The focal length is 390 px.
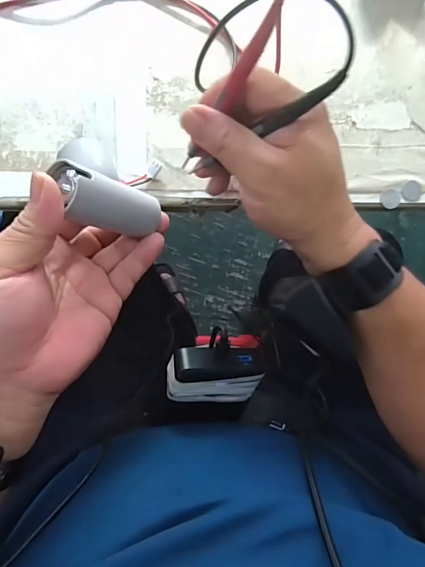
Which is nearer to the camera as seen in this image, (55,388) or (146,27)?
(55,388)

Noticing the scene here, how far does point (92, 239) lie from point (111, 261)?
33 mm

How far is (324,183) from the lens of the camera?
0.24 meters

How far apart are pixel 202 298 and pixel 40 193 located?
2.818 ft

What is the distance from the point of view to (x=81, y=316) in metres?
0.26

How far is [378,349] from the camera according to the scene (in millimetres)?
273

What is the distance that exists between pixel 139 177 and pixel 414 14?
0.29 metres

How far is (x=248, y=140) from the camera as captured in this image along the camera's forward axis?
235mm

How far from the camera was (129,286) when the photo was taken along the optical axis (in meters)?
0.29

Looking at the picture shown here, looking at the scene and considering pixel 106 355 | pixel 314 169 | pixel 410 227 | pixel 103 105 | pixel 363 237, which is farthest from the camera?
pixel 410 227

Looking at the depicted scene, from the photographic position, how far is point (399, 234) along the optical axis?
3.642 feet

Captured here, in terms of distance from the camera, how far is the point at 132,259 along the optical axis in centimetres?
28.9

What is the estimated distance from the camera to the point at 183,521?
0.24m

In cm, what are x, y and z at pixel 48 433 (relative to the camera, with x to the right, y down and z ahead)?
(-13.7, 12.7, 34.4)

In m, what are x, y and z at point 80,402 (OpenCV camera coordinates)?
(-0.119, 0.108, 0.369)

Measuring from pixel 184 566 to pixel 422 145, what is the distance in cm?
36.1

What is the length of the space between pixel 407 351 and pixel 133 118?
0.27m

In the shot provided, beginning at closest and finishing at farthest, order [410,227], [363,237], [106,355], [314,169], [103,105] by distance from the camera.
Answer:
1. [314,169]
2. [363,237]
3. [103,105]
4. [106,355]
5. [410,227]

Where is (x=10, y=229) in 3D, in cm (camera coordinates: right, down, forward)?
(-11.0, -3.0, 22.6)

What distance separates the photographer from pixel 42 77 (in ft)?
1.05

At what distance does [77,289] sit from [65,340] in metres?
0.04

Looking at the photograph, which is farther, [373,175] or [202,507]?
[373,175]

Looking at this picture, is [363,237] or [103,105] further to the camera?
[103,105]
